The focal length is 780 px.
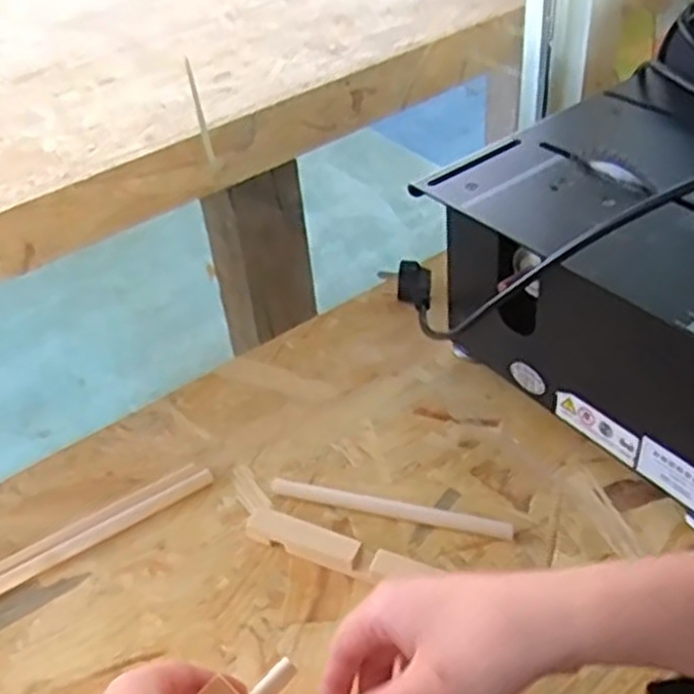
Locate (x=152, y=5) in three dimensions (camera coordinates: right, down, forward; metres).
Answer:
(-0.216, -0.379, 0.869)

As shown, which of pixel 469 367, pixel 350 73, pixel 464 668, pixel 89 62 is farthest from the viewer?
pixel 89 62

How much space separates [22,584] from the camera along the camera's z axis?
457 millimetres

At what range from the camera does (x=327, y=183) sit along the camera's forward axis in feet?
6.803

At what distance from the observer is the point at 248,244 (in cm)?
77.3

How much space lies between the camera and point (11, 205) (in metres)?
0.552

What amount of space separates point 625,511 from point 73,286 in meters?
1.548

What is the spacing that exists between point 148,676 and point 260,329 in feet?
1.748

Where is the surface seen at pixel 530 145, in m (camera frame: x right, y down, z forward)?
(0.122, -0.135, 0.532)

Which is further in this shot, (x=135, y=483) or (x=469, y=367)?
(x=469, y=367)

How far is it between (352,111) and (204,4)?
0.285 m

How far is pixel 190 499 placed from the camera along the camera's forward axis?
49.6 cm

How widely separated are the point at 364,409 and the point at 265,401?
0.071m

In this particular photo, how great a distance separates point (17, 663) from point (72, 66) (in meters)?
0.569

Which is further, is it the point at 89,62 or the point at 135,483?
the point at 89,62

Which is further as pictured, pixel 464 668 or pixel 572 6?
pixel 572 6

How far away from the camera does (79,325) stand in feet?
5.744

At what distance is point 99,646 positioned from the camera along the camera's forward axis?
0.427 m

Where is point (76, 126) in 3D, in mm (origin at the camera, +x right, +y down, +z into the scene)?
(-223, -182, 642)

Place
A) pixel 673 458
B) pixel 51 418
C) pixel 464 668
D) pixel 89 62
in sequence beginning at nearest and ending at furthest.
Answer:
pixel 464 668 → pixel 673 458 → pixel 89 62 → pixel 51 418

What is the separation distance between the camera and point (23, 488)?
0.516 meters

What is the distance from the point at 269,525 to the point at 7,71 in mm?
568

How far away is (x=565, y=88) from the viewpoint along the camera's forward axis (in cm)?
72.8
